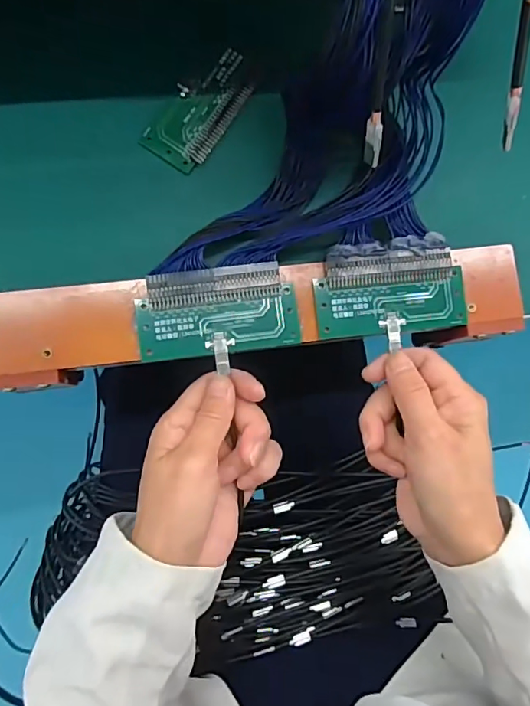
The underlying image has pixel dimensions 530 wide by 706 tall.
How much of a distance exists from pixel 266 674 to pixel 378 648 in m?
0.10

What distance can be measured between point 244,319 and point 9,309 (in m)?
0.14

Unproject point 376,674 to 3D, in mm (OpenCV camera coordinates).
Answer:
(89, 256, 395)

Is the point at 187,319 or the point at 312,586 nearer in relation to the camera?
the point at 187,319

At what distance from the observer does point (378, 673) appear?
1.300ft

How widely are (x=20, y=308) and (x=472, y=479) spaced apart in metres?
0.28

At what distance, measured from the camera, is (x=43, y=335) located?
0.30 meters

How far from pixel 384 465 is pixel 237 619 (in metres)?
0.18

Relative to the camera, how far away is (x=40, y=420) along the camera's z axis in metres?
1.57

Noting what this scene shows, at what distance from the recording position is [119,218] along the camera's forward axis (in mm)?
334

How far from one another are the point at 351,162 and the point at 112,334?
0.620 ft

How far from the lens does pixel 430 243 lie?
0.32 meters

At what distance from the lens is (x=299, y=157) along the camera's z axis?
0.32 metres

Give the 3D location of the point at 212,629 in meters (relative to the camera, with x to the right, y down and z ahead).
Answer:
(-0.041, 0.218, 0.390)

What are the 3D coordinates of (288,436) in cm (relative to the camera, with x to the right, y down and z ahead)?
(2.1, 7.5, 44.8)

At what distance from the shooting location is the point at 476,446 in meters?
0.28

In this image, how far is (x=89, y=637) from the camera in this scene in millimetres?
265

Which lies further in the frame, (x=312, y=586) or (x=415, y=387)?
(x=312, y=586)

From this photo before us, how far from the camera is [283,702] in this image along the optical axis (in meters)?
0.36

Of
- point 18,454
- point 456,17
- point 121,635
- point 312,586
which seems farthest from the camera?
point 18,454

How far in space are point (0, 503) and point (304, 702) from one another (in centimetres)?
143.5

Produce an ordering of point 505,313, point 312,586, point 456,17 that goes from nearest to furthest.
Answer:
point 456,17
point 505,313
point 312,586

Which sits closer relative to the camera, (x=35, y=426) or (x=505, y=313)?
(x=505, y=313)
